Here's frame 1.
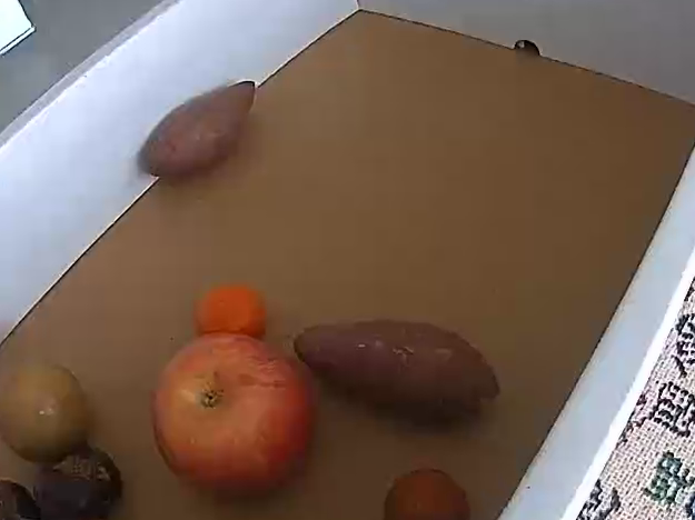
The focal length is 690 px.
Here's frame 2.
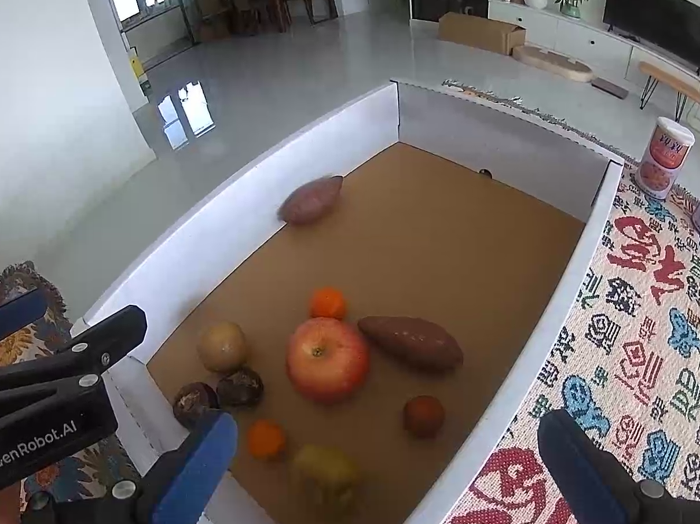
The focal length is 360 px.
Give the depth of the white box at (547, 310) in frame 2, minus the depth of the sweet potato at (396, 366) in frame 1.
-56 millimeters
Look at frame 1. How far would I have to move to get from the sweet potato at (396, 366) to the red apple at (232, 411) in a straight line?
65 millimeters
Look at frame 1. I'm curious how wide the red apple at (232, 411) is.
63 millimeters
